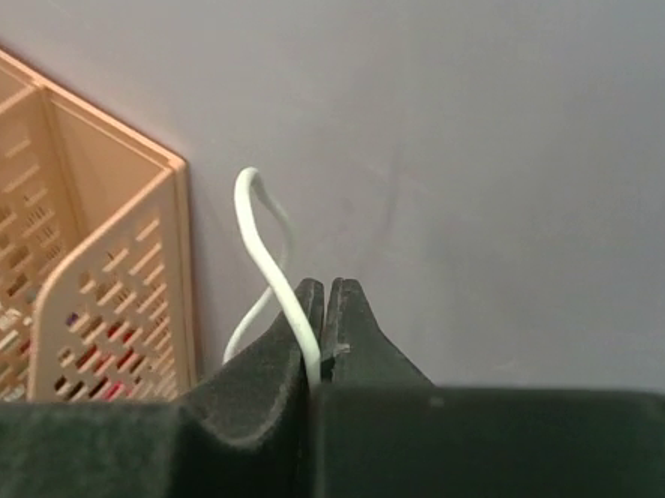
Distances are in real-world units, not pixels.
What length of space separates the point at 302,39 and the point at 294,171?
0.214 ft

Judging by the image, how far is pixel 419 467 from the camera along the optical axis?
32mm

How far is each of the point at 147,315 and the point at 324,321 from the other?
26.8 cm

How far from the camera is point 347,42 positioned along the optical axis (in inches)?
7.82

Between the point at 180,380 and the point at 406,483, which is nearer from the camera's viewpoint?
the point at 406,483

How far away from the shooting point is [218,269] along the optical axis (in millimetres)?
367

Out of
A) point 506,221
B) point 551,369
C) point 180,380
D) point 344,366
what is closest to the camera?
point 344,366

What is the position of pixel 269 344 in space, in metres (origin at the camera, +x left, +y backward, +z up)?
(0.010, -0.102, -0.015)

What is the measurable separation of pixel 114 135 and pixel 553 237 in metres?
0.20

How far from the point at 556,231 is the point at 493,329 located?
6.9 centimetres

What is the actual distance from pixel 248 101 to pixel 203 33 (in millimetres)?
29

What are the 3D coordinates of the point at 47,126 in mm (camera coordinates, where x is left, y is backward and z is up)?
(142, -327, 61)

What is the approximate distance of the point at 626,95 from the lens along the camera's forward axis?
16.0 centimetres

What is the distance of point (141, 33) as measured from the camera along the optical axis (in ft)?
0.83

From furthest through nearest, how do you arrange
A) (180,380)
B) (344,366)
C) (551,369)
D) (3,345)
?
(180,380) → (3,345) → (551,369) → (344,366)

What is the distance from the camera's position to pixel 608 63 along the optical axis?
0.16 m

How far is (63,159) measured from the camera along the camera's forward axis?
1.145ft

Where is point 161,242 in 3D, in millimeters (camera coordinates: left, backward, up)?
(84, -325, 4)

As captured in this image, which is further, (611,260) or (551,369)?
(551,369)

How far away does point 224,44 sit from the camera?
9.07 inches

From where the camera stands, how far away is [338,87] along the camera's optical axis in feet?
0.70

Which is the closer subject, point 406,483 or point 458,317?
point 406,483

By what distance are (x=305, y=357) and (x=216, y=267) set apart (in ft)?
0.91
